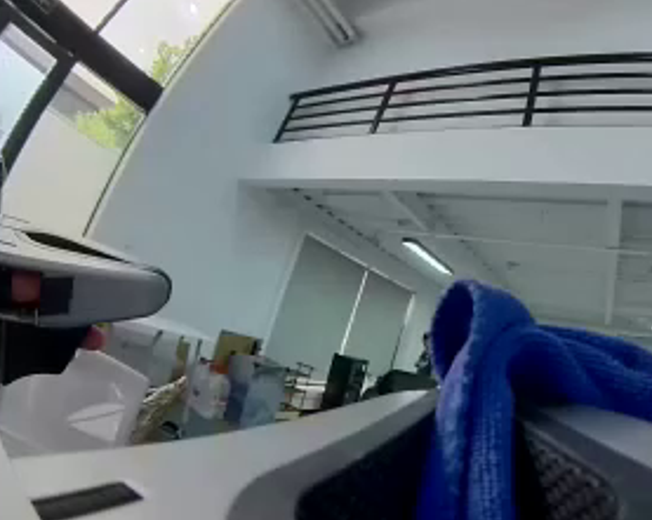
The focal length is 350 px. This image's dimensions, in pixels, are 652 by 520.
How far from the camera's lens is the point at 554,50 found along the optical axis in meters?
2.383

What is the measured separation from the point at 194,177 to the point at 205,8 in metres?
2.075

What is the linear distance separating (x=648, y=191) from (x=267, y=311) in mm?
4468

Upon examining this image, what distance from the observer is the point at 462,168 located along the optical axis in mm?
2337

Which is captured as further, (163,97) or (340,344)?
(340,344)

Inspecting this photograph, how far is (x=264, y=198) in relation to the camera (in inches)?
184.07

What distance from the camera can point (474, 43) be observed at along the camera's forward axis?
3030 mm

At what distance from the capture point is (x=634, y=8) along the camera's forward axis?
6.209ft

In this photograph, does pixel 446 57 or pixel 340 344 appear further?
pixel 340 344

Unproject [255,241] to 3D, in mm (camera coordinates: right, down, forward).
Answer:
(-882, -226, 4699)

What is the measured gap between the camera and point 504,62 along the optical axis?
2.552m

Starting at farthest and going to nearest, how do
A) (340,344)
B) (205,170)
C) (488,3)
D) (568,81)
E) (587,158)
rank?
(340,344) > (205,170) > (488,3) > (568,81) > (587,158)

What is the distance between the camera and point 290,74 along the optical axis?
4.527 metres

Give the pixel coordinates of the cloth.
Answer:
[467, 492]

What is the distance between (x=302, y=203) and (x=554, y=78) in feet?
11.727

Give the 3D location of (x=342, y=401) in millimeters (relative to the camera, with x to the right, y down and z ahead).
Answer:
(158, 2072, 5295)

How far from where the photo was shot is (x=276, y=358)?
16.880 ft

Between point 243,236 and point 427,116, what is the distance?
267.0 centimetres
